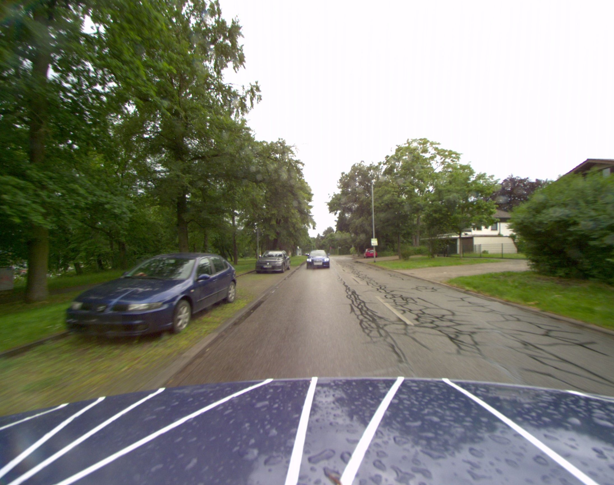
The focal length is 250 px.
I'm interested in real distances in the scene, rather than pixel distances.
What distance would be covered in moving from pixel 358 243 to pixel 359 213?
1714cm

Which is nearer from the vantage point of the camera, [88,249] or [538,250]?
[538,250]

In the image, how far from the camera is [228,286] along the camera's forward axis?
693cm

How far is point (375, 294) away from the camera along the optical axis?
345 inches

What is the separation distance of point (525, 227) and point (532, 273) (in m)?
2.88

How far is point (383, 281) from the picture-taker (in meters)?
12.4

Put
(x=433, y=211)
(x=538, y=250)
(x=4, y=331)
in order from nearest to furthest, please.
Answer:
(x=4, y=331) < (x=538, y=250) < (x=433, y=211)

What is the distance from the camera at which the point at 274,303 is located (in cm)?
786

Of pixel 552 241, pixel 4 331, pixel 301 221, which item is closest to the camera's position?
pixel 4 331

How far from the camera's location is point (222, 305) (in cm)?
689

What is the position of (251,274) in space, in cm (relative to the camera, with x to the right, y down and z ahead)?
(-343, 206, 1607)

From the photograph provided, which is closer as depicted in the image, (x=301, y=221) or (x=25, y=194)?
(x=25, y=194)

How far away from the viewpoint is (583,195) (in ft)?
25.9

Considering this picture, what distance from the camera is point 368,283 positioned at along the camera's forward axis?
11.4 m

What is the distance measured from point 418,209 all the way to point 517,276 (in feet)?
49.4

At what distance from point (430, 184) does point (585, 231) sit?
694 inches

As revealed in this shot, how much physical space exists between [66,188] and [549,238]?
17681 millimetres

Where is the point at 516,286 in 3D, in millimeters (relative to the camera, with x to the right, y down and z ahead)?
(7241, 1513, 8500)

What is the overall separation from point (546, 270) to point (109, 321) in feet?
45.7

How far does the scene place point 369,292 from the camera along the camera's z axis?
359 inches

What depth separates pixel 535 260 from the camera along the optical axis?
33.7 ft

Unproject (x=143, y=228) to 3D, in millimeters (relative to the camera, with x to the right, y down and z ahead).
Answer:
(-16335, -1332, 26213)

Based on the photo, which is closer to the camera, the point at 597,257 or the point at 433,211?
the point at 597,257
